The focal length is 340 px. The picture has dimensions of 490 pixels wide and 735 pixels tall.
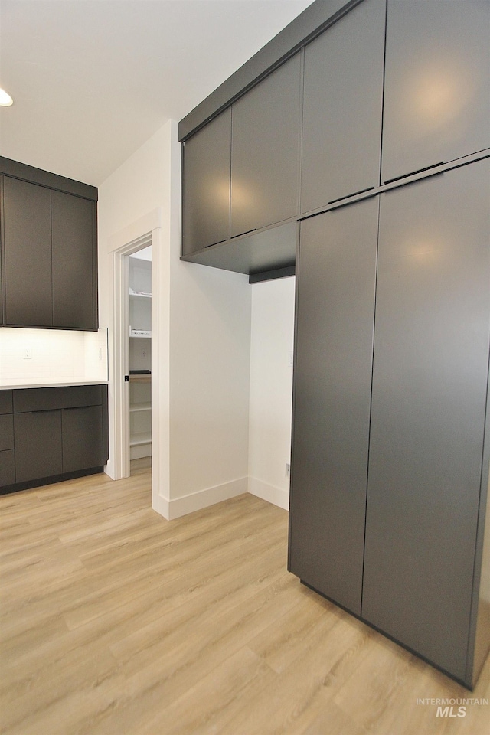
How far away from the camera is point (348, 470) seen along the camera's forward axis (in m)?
1.54

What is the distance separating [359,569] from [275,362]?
63.4 inches

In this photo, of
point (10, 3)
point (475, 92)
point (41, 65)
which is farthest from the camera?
point (41, 65)

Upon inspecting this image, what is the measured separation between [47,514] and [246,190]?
104 inches

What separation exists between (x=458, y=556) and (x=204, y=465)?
1.86m

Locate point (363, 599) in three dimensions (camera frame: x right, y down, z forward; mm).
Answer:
(517, 1016, 1509)

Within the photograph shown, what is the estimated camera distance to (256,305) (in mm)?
2967

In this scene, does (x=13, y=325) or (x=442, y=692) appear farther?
(x=13, y=325)

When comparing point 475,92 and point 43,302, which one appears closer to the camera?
point 475,92

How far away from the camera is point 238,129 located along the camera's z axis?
2049 millimetres

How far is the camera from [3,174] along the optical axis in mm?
2926

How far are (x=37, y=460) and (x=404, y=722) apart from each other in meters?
3.00

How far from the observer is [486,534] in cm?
120

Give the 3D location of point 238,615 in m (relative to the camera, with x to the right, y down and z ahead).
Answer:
(-0.03, 1.16, 1.61)

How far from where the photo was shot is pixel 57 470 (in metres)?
3.11

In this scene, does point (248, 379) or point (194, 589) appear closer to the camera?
point (194, 589)

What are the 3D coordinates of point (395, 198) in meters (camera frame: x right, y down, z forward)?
(0.59, -0.67, 1.36)

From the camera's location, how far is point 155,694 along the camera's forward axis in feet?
4.06

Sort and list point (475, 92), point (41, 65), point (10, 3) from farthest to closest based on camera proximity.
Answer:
point (41, 65) → point (10, 3) → point (475, 92)

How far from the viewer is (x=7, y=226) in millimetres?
2971

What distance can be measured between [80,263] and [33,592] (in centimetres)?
275

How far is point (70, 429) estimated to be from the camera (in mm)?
3176

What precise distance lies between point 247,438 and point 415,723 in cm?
205
